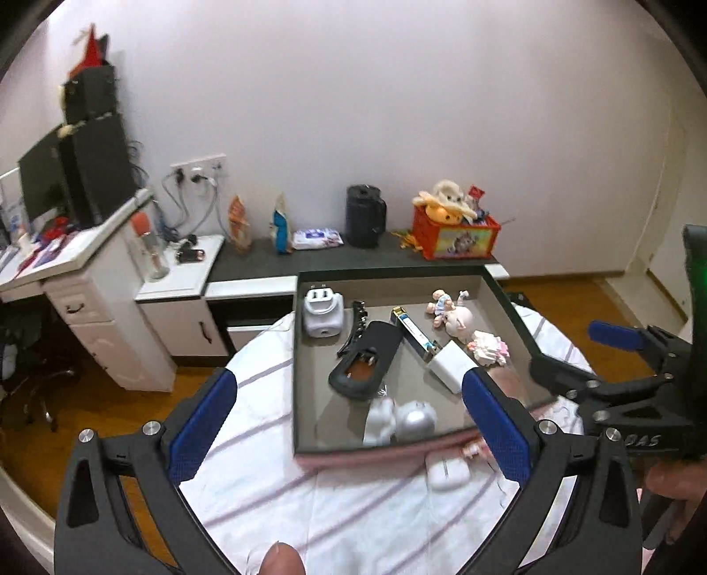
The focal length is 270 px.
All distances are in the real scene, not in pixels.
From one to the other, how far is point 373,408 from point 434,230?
2.860ft

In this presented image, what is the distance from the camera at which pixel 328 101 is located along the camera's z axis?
82.4 centimetres

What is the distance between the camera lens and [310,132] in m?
0.897

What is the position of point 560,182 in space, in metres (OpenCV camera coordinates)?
(1.218, -0.619, 1.103)

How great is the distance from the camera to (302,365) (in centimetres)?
30.2

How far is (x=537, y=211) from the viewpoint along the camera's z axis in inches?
48.18

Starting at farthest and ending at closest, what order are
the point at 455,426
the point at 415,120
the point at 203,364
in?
1. the point at 203,364
2. the point at 415,120
3. the point at 455,426

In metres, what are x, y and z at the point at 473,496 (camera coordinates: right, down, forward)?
(0.126, 0.204, 0.192)

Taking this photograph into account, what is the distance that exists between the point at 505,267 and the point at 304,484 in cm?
165.2

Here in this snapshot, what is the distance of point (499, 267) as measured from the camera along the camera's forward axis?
1027 mm

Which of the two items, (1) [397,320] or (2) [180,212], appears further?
(2) [180,212]

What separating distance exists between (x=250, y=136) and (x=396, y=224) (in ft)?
2.407

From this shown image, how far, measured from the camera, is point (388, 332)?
333mm

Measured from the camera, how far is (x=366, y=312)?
1.204 feet

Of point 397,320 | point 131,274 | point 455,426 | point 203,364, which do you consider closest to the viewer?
point 455,426

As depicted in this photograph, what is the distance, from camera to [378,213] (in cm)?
98.7

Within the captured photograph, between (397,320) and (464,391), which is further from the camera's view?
(397,320)

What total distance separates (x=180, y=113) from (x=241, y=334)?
0.915 meters

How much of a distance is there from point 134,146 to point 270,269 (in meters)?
0.833

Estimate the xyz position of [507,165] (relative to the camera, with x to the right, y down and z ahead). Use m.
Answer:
(0.775, -0.602, 1.044)

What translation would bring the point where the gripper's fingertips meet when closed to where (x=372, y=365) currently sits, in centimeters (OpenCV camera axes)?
(2.5, 3.9, 13.2)

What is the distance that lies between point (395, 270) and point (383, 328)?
87mm

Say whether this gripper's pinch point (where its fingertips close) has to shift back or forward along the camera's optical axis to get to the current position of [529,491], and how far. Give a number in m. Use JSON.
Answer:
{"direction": "back", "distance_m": 0.089}

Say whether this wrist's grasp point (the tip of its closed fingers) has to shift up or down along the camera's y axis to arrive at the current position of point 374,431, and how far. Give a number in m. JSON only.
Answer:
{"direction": "down", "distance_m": 0.089}

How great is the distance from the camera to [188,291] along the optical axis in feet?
2.709

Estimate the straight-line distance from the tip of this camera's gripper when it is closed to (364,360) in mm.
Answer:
145

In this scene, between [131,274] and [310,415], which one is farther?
[131,274]
